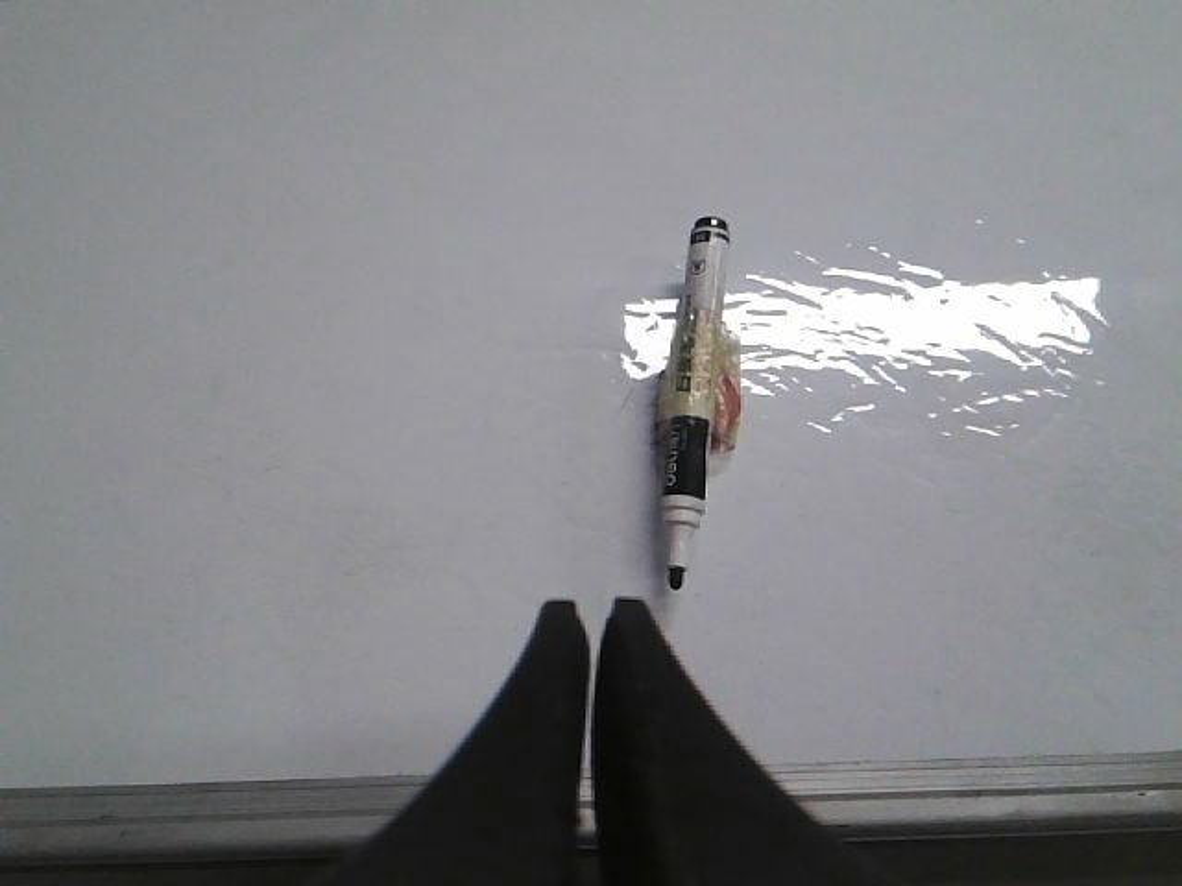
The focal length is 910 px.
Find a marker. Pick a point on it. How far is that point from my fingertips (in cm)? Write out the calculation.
Where the fingertips would meet: at (589, 664), depth ≈ 11.6 cm
Marker: at (695, 355), depth ≈ 31.3 cm
Forward = object depth - fingertip depth = 31.3 - 11.6 = 19.7 cm
Right of the fingertips ≈ 3.6 cm
Down from the fingertips ≈ -5.0 cm
Straight-line distance = √(forward² + right² + down²) = √(19.7² + 3.6² + (-5.0)²) = 20.6 cm
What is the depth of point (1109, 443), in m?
0.331
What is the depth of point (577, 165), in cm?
37.8
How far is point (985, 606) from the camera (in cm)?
30.6
